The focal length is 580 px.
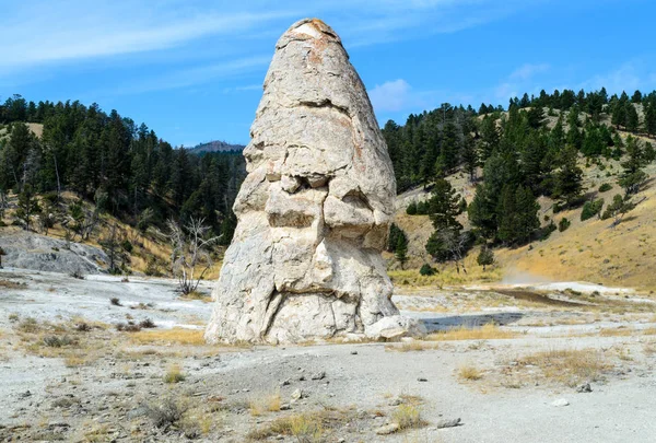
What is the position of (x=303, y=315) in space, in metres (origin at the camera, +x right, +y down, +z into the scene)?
(-0.73, 2.80, 17.30)

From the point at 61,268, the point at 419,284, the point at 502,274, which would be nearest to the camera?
the point at 61,268

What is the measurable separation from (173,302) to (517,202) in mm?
57114

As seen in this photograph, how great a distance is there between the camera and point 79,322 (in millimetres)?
21734

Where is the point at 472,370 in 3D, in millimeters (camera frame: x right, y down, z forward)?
(2609, 2678, 10477)

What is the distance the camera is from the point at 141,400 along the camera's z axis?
981 centimetres

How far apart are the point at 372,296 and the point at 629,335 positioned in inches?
281

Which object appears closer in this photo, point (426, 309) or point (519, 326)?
point (519, 326)

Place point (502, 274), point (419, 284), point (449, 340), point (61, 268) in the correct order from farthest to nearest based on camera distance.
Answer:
point (502, 274) > point (419, 284) > point (61, 268) > point (449, 340)

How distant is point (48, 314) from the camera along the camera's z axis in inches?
876

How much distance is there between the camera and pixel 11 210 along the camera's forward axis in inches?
2842

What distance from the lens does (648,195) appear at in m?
70.3

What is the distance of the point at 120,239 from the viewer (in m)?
77.9

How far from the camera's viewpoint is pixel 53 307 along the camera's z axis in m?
23.4

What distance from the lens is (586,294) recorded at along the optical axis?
145ft

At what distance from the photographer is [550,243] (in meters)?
70.4

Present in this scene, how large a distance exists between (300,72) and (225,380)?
11619mm

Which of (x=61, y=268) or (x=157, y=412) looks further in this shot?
(x=61, y=268)

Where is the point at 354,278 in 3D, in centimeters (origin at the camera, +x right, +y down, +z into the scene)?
(82, 174, 1780)

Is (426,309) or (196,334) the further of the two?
(426,309)

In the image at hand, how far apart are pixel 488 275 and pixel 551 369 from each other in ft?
193

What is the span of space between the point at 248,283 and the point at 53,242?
4216 cm

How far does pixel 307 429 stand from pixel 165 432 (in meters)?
2.04
